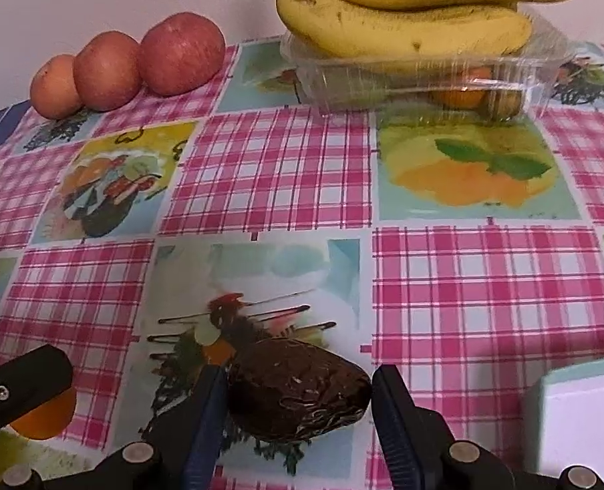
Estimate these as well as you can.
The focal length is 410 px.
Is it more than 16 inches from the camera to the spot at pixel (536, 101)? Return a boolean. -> false
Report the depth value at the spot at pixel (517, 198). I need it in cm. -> 19.6 centimetres
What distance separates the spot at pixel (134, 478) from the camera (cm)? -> 6.4 centimetres
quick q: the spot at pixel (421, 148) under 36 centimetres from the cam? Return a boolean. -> true
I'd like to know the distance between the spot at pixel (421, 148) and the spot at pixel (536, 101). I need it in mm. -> 91 millimetres
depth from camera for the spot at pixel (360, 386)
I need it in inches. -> 4.6 inches
